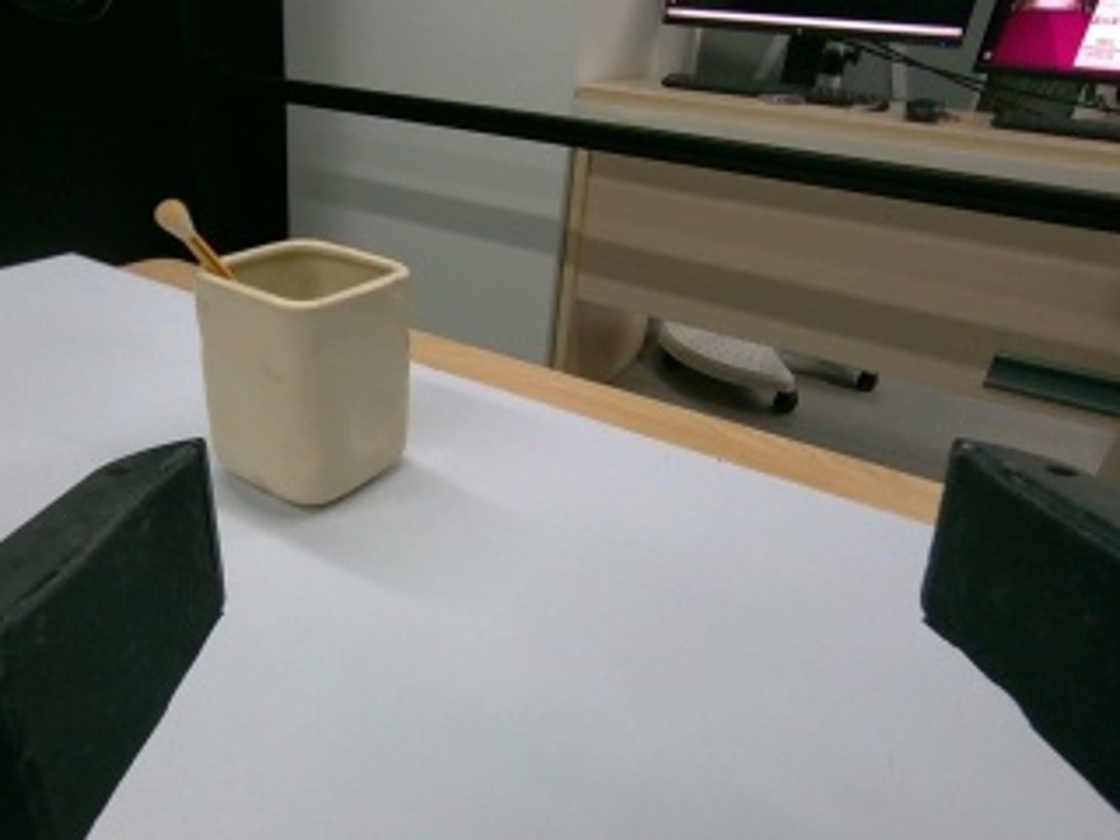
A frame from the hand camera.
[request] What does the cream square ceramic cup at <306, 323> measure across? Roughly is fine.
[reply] 4 in
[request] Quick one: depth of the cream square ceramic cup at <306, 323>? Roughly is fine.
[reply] 12 in
